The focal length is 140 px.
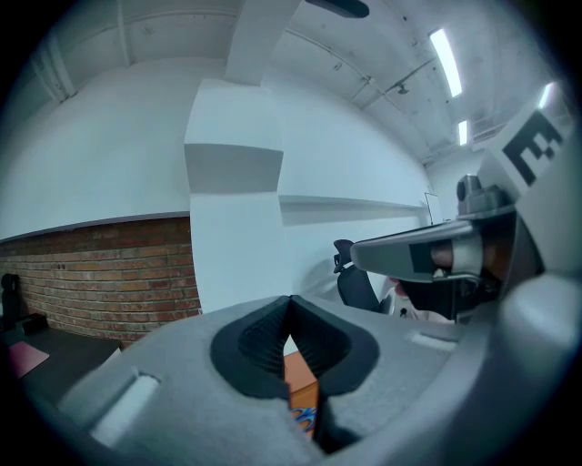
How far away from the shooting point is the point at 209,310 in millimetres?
483

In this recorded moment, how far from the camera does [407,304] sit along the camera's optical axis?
50.2cm

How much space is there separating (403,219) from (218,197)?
223.4 centimetres

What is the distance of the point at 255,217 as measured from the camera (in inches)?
24.50

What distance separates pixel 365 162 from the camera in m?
1.194

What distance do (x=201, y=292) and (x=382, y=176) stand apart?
1845 millimetres

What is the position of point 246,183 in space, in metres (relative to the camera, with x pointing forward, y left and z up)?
(0.593, 0.198, 0.220)

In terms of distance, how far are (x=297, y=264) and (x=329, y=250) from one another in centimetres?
28.3

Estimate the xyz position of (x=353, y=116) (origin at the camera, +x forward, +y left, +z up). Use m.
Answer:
(1.369, -0.814, 1.491)

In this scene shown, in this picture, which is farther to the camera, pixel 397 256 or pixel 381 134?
pixel 381 134

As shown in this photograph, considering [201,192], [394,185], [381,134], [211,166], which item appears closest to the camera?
[211,166]

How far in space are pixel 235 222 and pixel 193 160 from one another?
307mm

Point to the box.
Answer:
(301, 386)

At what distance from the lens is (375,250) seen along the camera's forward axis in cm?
9.6

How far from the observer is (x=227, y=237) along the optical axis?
1.831 ft

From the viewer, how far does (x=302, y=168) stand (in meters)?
0.820

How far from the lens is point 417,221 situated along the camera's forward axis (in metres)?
1.962

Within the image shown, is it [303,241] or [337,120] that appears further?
[337,120]
